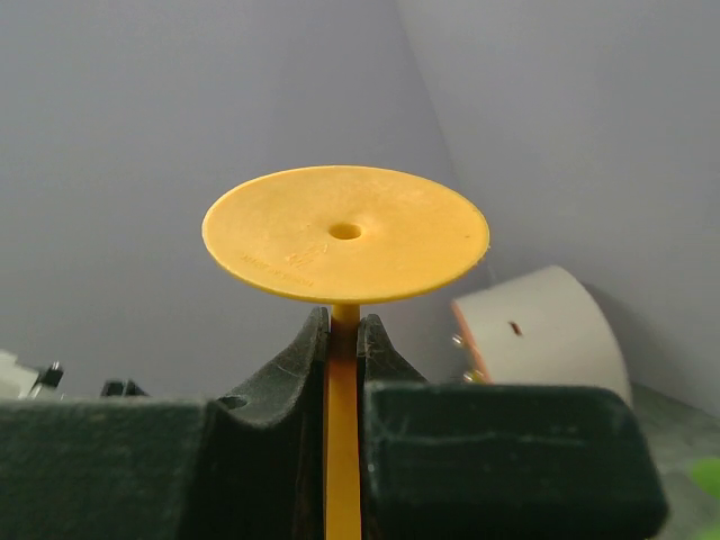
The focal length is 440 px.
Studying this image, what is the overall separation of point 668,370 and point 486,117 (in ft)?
1.531

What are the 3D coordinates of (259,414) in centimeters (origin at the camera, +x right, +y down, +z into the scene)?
(-1.7, 2.2, 6.7)

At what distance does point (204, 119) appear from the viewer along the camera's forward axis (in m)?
0.601

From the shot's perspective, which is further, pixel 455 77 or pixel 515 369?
pixel 455 77

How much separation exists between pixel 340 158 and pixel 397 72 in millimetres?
173

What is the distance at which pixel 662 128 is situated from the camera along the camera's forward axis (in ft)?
1.558

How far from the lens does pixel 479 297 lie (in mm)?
655

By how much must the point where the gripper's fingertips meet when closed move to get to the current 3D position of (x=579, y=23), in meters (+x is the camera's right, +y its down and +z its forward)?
(0.238, -0.288, 0.337)

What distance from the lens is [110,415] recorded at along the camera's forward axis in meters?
0.033

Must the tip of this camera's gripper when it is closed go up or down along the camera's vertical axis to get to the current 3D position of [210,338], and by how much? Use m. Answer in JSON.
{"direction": "down", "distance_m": 0.090}

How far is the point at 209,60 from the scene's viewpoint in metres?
0.592

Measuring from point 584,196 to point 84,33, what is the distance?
671 millimetres

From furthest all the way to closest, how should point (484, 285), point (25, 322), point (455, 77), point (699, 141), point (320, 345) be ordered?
1. point (484, 285)
2. point (455, 77)
3. point (25, 322)
4. point (699, 141)
5. point (320, 345)

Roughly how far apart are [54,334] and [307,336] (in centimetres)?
60.3

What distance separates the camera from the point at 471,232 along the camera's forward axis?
114mm

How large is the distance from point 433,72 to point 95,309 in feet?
2.014

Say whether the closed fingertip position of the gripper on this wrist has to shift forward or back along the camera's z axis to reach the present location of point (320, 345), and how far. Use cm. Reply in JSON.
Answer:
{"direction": "back", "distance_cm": 4.1}

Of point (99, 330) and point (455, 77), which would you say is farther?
point (455, 77)

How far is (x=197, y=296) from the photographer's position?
64.2cm

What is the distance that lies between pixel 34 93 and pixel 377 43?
47.0 centimetres

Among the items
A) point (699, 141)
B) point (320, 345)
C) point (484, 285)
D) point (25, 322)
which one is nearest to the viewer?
point (320, 345)

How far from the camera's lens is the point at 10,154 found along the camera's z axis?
51.4 centimetres

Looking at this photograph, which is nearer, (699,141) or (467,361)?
(699,141)

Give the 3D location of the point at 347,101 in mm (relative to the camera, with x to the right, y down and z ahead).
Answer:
(-33, -258, 690)

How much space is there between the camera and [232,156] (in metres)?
0.628

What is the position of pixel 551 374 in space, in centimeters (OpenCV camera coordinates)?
(23.1, 13.5, 55.6)

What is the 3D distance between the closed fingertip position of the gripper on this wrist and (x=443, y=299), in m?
0.719
